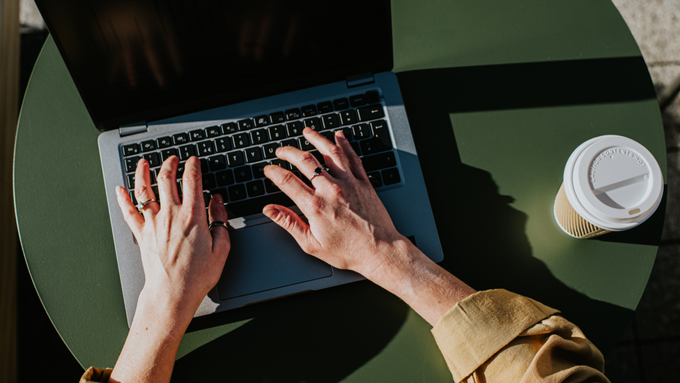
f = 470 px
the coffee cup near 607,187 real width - 8.3 cm
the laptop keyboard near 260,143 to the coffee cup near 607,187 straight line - 32.7 cm
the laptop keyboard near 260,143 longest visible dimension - 27.8 cm
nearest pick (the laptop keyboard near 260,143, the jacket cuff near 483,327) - The jacket cuff
